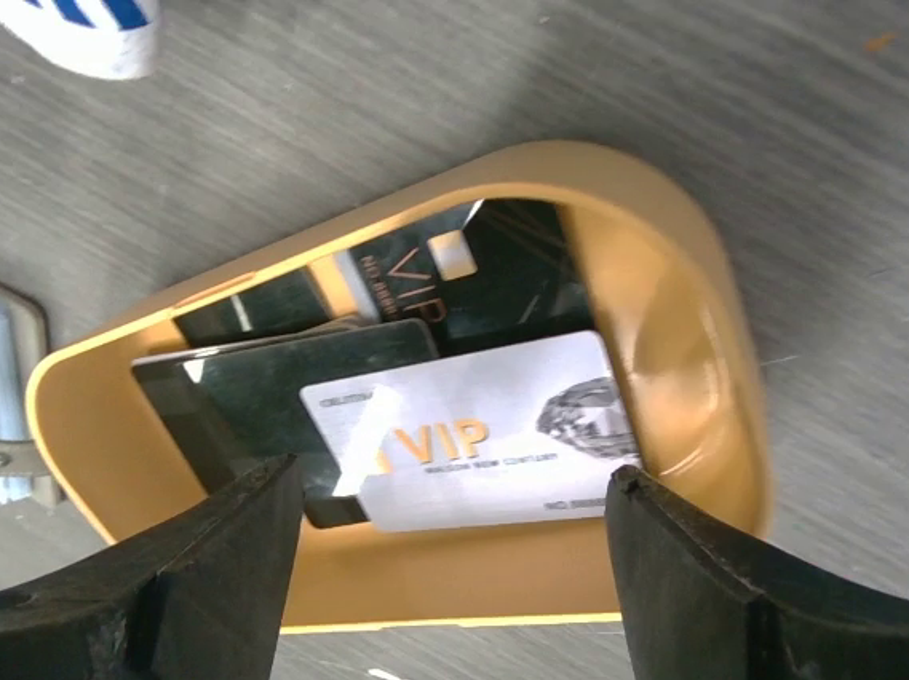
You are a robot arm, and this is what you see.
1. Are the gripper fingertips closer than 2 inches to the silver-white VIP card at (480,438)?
yep
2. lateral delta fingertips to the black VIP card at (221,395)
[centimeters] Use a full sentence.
To be in line with the black VIP card at (221,395), the fingertips should slide 6.9 centimeters to the left.
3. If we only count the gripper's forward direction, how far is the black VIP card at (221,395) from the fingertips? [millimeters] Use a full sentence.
The black VIP card at (221,395) lies ahead of the gripper tips, along the gripper axis, by 50 millimeters.
